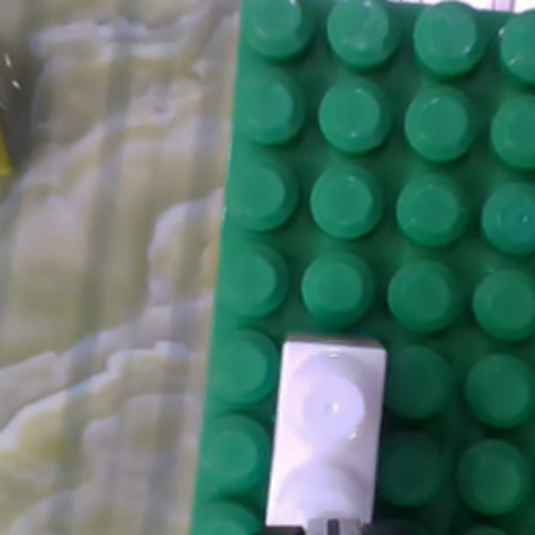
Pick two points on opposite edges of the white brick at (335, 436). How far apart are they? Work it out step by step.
True size ≈ 3.2 cm
Edge pixels: (273, 430), (379, 441)
Size in the image = √((379 − 273)² + (441 − 430)²) = 107 px
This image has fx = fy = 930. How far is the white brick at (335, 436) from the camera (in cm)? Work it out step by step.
Depth = focal length × true size ÷ size in the image = 930 × 3.2 ÷ 107 = 27.8 cm
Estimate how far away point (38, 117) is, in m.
0.400
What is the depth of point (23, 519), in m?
0.400
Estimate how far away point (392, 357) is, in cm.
34.5
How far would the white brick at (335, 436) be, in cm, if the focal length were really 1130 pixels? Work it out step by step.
Depth = focal length × true size ÷ size in the image = 1130 × 3.2 ÷ 107 = 33.8 cm
